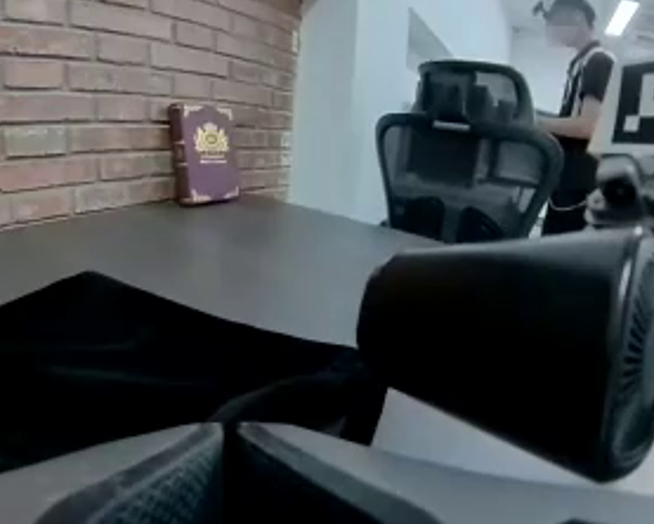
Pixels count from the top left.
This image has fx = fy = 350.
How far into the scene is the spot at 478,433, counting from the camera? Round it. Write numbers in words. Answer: ten inches
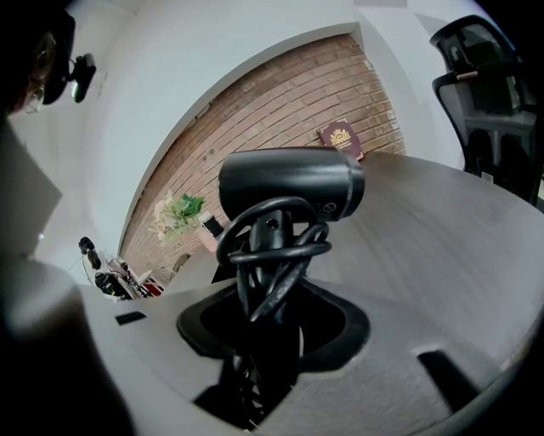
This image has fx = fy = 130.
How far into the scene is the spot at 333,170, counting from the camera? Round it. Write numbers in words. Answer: three inches
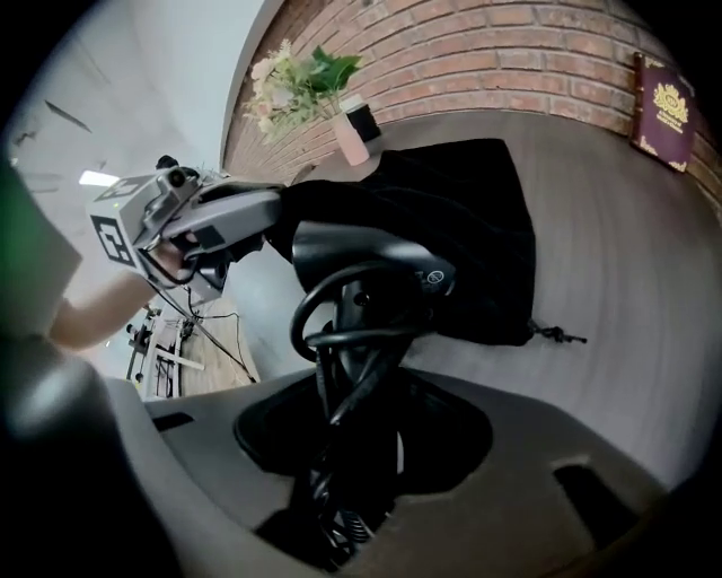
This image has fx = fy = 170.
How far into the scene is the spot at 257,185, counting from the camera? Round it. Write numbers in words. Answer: five inches
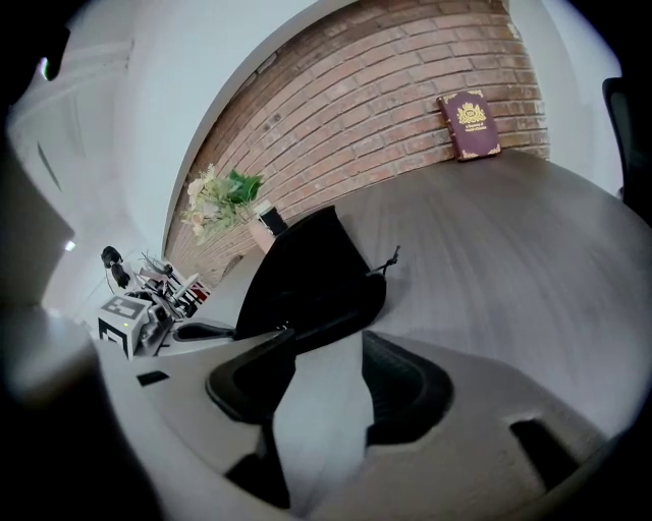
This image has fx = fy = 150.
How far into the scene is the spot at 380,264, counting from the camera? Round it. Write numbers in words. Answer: nine inches
